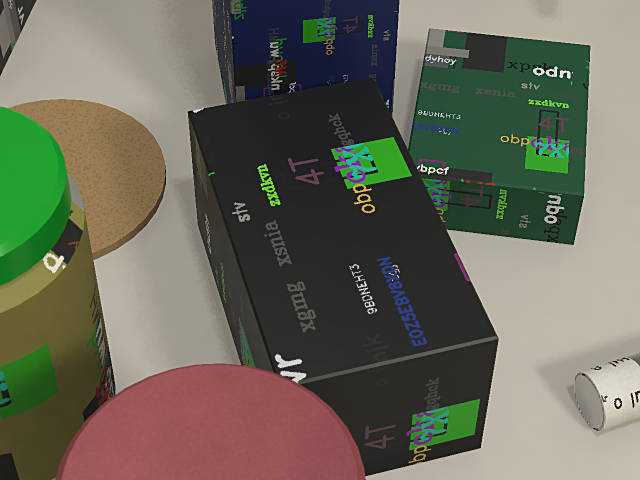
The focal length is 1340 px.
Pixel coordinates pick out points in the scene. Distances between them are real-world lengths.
1. I'd like to know the distance between point [310, 468] and point [241, 360].
0.152 m
2. Is it more than 0.2 m from the camera to point [310, 468]? Reply YES or NO.
YES
3. Not the pixel distance, the real one: how far is point [424, 274] from the box at pixel [503, 133]?
0.113 m
4. What distance is the box at pixel [503, 133] from the camera at?
0.522 m
5. At what distance from the camera does point [424, 274] appear?
0.429 m
6. Please tell me whether point [241, 360] or point [131, 426] is farther from the camera.
point [241, 360]
7. Which is closer to the camera if you compare point [478, 366] and point [268, 15]?
point [478, 366]
8. Guess how far point [360, 55] is from the lens.
0.506 m
